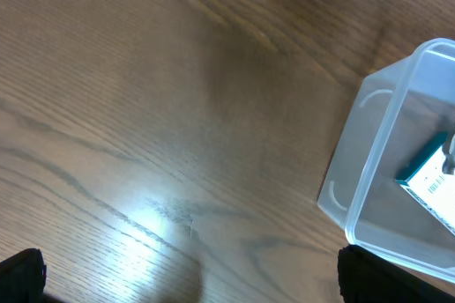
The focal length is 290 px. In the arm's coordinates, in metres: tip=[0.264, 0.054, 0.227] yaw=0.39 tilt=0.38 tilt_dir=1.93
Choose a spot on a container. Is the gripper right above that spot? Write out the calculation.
Container: at (416, 95)
Where the gripper would land: (197, 173)
Gap right in the image: about 0.249 m
Gap up in the image: about 0.092 m
Image right, in the arm's axes = (cos(yaw), sin(yaw)) = (cos(0.39), sin(0.39)) = (0.925, 0.380)
Image up, in the arm's axes = (-sin(yaw), cos(yaw)) = (-0.380, 0.925)
Move = gap right * image right + gap up * image up = 0.249 * (0.925, 0.380) + 0.092 * (-0.380, 0.925) = (0.195, 0.180) m
Target = tip + move = (0.264, 0.054) + (0.195, 0.180) = (0.459, 0.234) m
Length of the move = sqrt(0.195^2 + 0.180^2) = 0.265 m
Lined up (within 0.02 m)? 0.265 >= 0.02, so no
